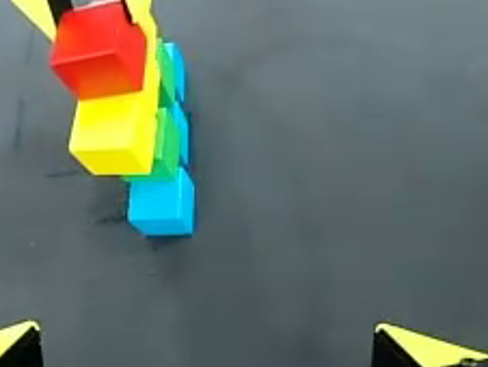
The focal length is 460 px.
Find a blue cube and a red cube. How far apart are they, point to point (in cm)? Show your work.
Blue cube: at (163, 204), depth ≈ 24.0 cm
Red cube: at (100, 46), depth ≈ 17.2 cm
Gap in the image plane ≈ 7.0 cm
Depth gap = 24.0 − 17.2 = 6.8 cm
Total distance = √(gap in the image plane² + depth gap²) = √(7.0² + 6.8²) = 9.8 cm
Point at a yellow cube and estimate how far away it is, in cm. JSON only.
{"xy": [113, 128], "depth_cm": 19.7}
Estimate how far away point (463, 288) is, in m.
0.22
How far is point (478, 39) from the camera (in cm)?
27.8
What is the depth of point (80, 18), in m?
0.18
